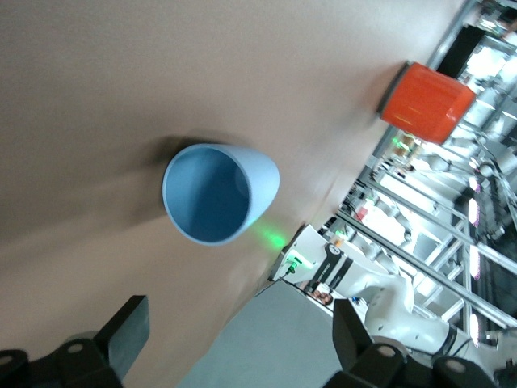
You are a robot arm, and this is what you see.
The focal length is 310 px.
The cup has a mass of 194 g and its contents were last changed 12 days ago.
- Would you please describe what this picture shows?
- A light blue cup stands on a beige surface, with dark gripper fingers at the bottom edge, an orange object near the surface's far edge, and white robotic equipment and metal framing in the background.
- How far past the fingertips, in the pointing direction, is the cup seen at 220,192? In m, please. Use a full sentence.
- The approach depth from the fingertips to the cup seen at 220,192 is about 0.144 metres.
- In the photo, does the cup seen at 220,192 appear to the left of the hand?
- Yes
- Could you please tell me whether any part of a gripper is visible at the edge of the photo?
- Yes, at the bottom edge.
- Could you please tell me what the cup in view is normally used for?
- It is normally used for holding drinks.
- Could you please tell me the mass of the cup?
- 194 g
